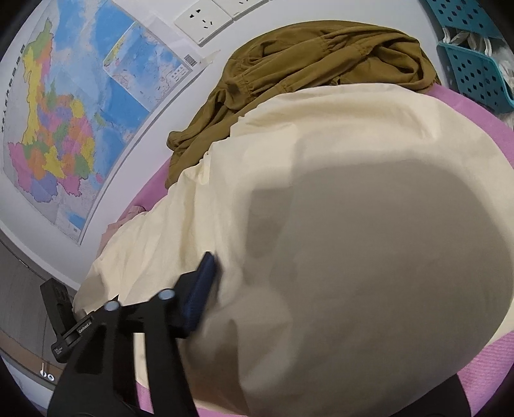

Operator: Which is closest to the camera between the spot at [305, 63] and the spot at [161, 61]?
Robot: The spot at [305, 63]
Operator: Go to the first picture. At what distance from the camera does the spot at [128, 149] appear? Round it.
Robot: Approximately 0.41 metres
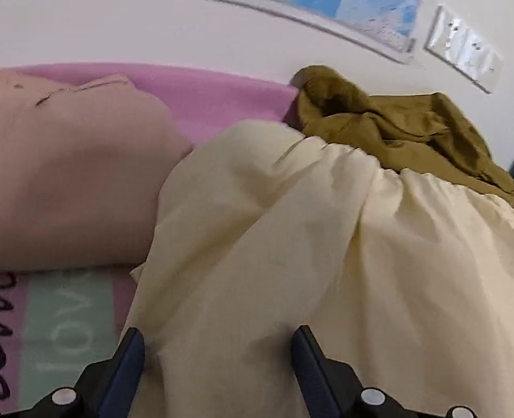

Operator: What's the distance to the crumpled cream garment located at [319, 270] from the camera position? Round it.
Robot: Approximately 0.13 metres
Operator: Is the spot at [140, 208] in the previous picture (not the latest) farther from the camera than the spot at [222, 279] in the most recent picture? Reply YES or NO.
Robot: YES
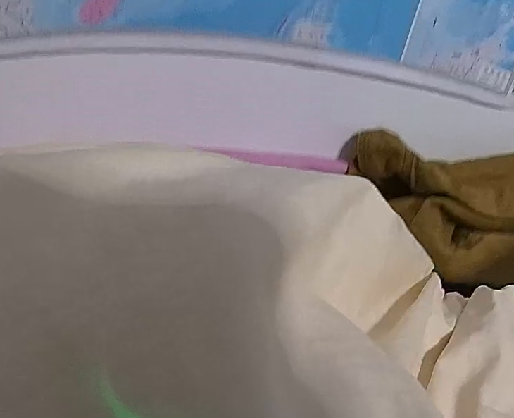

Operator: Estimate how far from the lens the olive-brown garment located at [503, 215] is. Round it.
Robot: Approximately 0.34 metres
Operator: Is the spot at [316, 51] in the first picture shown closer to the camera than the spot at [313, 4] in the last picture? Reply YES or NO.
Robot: YES
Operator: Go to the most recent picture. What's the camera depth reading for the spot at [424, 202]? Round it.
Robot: Approximately 0.34 metres
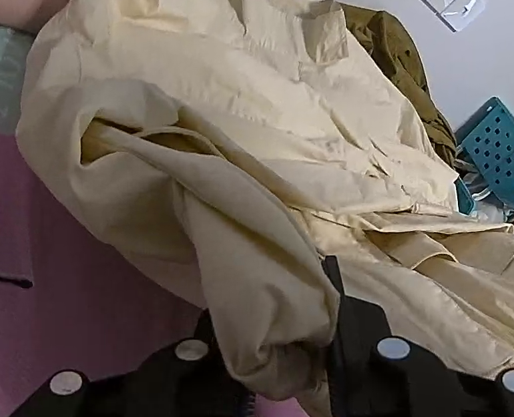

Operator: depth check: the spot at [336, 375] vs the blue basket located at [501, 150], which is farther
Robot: The blue basket located at [501, 150]
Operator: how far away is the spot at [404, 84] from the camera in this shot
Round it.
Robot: Approximately 0.55 metres
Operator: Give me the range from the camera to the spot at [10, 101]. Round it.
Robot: Approximately 0.23 metres
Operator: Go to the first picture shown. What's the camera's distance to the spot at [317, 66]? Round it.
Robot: Approximately 0.17 metres
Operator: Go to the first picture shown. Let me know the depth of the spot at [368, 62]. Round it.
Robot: Approximately 0.15 metres
